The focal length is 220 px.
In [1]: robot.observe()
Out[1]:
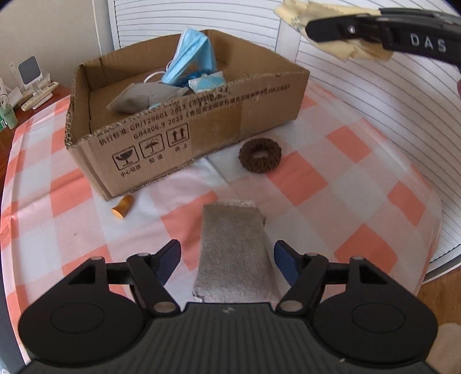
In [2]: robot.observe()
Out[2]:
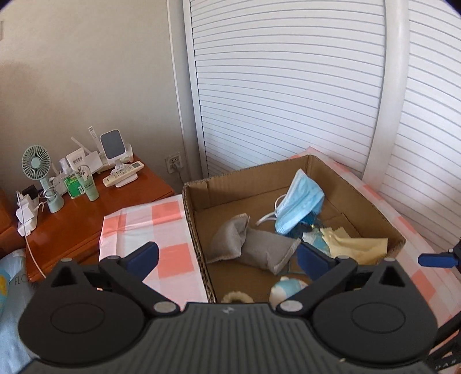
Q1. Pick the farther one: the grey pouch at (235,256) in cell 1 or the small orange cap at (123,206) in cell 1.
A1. The small orange cap

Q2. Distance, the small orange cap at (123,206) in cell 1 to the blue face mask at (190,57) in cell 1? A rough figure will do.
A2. Roughly 8 in

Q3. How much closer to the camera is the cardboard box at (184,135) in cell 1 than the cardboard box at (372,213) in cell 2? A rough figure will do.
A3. 3 in

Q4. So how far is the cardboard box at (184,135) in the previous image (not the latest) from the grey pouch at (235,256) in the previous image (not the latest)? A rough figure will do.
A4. Roughly 4 in

